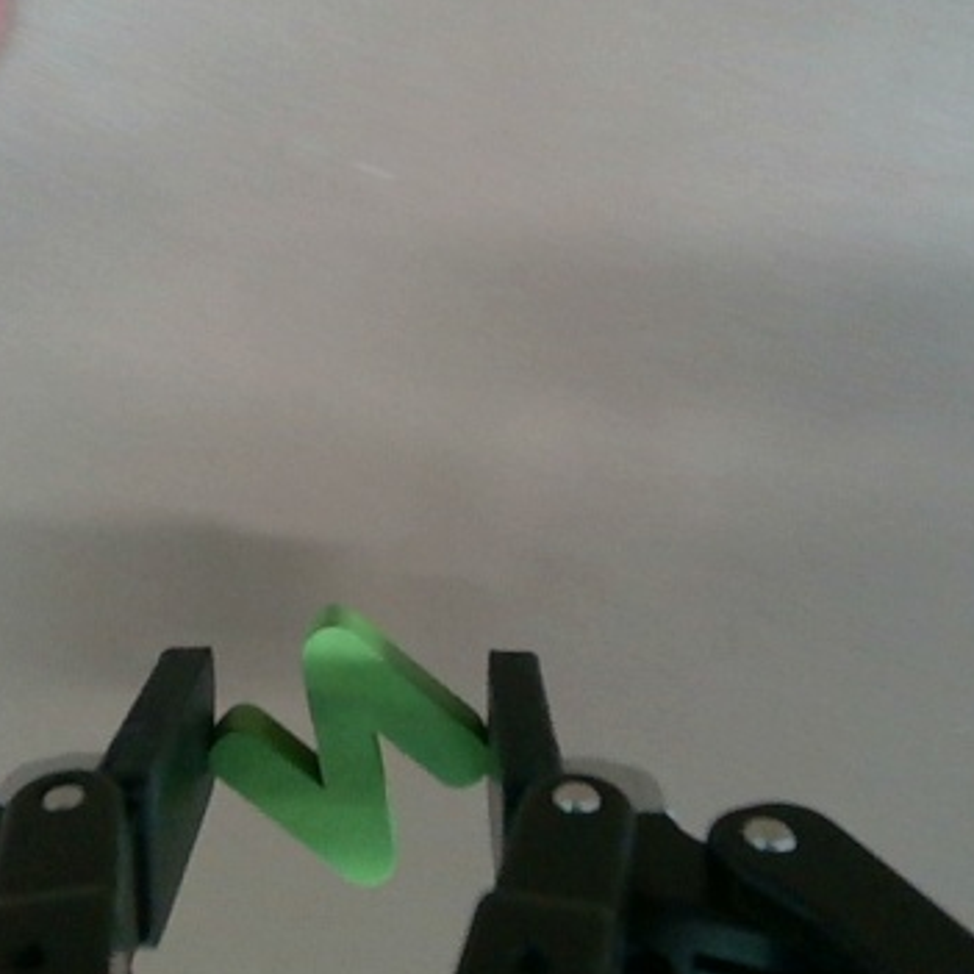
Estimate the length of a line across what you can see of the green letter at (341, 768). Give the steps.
Actual span ~ 3.0 cm
Edges: (286, 827), (431, 674)
Apparent span = sqrt((431 - 286)**2 + (827 - 674)**2) = 211 px
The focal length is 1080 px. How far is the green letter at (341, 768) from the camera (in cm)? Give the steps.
Depth = focal length * actual span / apparent span = 1080 * 3.0 / 211 = 15.4 cm
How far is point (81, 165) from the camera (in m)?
0.201
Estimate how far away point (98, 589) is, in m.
0.215
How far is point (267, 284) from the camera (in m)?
0.204
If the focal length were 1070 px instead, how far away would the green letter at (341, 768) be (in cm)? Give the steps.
Depth = focal length * actual span / apparent span = 1070 * 3.0 / 211 = 15.2 cm
